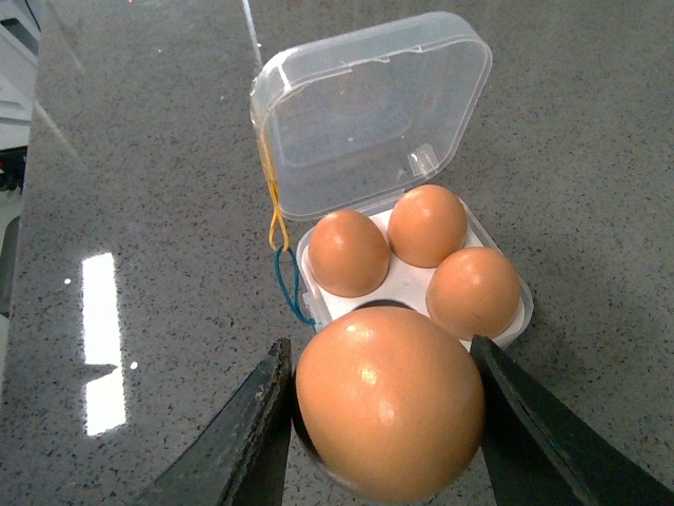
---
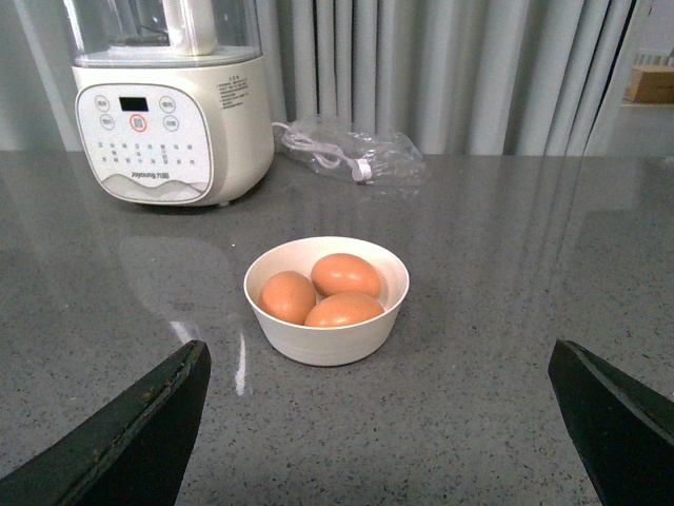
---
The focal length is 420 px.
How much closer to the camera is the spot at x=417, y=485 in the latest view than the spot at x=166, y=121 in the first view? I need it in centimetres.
14.3 cm
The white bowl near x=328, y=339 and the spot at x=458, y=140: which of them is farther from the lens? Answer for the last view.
the spot at x=458, y=140
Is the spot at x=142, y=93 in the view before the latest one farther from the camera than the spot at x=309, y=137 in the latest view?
no
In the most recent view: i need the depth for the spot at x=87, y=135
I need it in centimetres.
~45.7 cm
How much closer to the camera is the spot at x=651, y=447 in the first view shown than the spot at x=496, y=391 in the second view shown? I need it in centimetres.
7.5 cm
